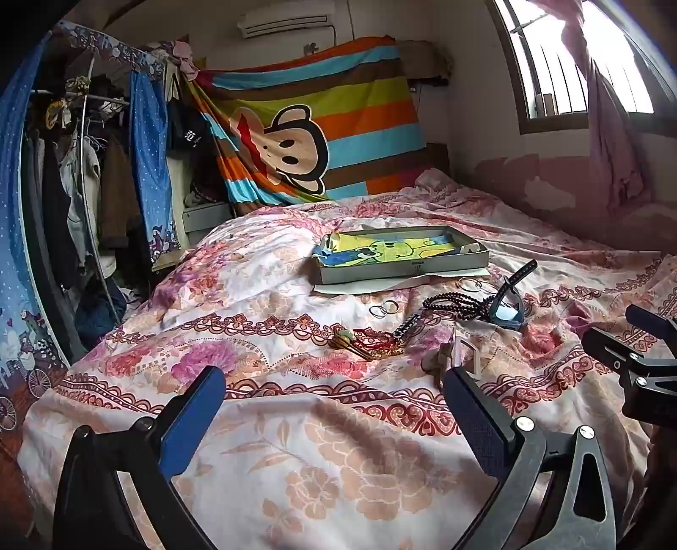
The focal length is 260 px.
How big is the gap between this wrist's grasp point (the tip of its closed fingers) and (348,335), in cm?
21.9

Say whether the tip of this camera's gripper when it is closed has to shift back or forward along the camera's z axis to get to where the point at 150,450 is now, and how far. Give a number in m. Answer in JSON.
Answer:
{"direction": "back", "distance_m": 0.080}

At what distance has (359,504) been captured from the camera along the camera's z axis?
0.125 meters

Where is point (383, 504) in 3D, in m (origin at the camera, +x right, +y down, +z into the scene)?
(0.031, 0.134, 0.125)

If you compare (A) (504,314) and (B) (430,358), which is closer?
(B) (430,358)

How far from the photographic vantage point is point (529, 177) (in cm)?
97.1

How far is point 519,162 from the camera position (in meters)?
1.017

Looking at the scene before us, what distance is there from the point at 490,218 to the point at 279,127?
1396mm

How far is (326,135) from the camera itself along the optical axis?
1547 mm

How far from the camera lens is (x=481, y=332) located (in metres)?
0.307

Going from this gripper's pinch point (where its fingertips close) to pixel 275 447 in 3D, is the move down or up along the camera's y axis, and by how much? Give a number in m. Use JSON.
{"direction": "down", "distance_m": 0.068}

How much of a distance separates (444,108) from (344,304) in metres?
2.138

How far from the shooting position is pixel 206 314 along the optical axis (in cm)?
42.4

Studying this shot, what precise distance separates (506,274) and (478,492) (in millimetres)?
423

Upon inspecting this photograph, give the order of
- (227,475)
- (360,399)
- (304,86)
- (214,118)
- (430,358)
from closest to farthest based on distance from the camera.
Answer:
(227,475) → (360,399) → (430,358) → (214,118) → (304,86)

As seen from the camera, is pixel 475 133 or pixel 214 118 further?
pixel 475 133

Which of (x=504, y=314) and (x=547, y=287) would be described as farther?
(x=547, y=287)

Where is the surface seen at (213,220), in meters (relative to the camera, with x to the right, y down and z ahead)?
(-0.723, -0.443, 1.384)

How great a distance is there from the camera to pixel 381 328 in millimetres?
390

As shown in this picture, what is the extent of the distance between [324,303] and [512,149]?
146.1cm

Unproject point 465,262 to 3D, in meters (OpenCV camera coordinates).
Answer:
(0.254, -0.063, 0.460)

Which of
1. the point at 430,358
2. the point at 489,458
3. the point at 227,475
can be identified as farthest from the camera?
the point at 430,358

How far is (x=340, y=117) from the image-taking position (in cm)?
150.2

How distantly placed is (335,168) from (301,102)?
0.545 m

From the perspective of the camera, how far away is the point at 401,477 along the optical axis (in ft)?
0.456

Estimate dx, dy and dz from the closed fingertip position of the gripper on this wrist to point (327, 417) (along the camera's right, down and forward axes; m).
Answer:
(-0.005, 0.057, 0.048)

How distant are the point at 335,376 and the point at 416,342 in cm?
13.6
